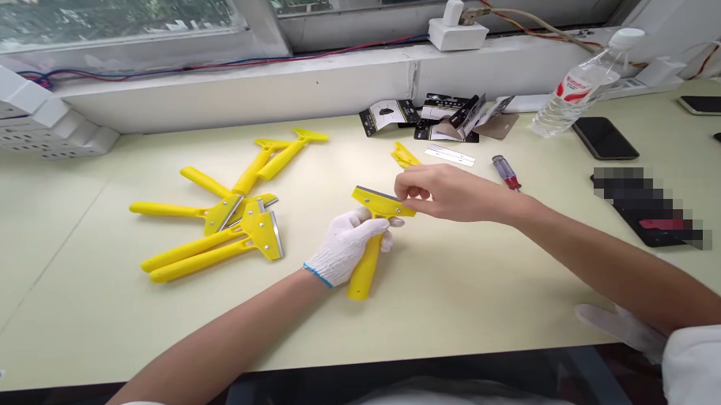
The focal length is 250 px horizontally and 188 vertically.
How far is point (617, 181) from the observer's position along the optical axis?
382 mm

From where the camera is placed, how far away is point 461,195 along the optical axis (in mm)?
256

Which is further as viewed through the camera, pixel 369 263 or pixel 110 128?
pixel 110 128

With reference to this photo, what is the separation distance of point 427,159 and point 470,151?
3.54 inches

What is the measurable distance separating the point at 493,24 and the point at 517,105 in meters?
0.222

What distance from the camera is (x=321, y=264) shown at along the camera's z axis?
328 millimetres

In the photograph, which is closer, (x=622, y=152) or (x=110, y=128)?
(x=622, y=152)

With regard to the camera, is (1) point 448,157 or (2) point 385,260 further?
(1) point 448,157

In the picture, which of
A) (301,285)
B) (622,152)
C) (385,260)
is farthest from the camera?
(622,152)

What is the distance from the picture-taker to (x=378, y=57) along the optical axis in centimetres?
47.0

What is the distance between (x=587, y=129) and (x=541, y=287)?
42.4 centimetres

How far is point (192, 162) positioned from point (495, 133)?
0.661m

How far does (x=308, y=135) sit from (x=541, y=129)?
0.487m

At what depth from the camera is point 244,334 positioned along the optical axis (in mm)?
316

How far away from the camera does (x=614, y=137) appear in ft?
1.438

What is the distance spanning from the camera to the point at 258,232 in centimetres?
42.0

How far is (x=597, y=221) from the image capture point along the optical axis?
0.372 m

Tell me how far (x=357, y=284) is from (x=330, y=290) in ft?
0.129

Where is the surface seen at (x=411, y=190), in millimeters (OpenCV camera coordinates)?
(69, -21, 329)

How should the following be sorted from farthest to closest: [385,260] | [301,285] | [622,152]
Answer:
[622,152], [385,260], [301,285]

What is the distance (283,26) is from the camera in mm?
474

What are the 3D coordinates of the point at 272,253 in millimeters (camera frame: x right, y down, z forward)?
(-136, 105, 413)

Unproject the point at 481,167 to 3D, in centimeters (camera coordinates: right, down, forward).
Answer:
(22.5, -8.7, 44.8)
